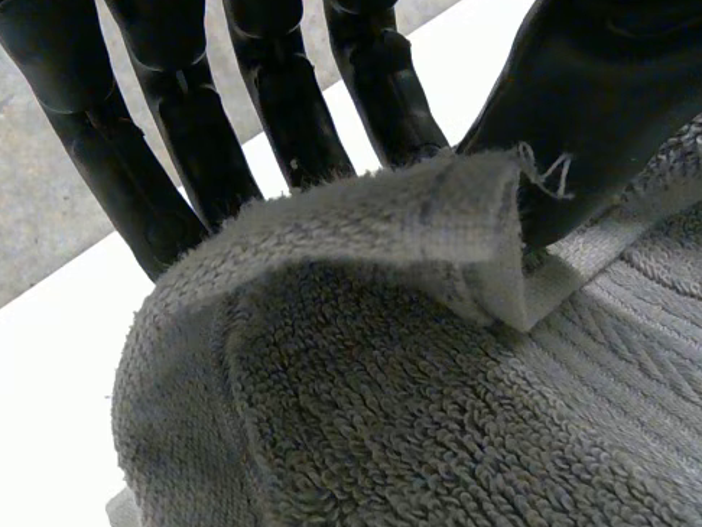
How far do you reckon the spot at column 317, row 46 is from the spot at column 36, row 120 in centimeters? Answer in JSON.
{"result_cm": 29.8}
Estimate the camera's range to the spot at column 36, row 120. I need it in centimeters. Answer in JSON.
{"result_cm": 49.7}
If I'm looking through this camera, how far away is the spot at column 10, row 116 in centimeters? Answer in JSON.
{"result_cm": 48.5}
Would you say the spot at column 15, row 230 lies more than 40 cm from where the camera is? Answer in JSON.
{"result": true}
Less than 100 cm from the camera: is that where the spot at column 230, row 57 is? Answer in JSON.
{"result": true}
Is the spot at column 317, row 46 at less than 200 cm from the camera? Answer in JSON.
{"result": true}
